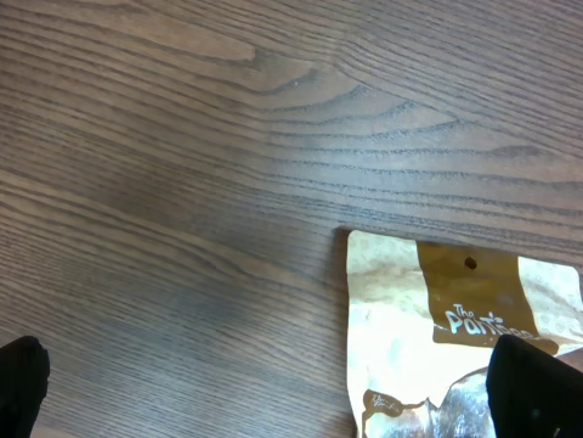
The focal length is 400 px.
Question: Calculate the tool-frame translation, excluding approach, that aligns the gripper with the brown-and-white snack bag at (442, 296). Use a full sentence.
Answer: The gripper should go 115 millimetres to the right and 76 millimetres down.

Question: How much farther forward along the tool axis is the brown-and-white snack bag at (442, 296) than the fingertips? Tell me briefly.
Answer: The brown-and-white snack bag is 126 millimetres ahead.

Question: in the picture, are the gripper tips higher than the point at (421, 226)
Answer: No.

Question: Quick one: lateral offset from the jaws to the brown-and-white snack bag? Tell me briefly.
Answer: Should be 115 millimetres to the right.

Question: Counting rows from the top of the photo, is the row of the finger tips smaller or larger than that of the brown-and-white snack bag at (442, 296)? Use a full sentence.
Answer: The row number is larger for the finger tips.

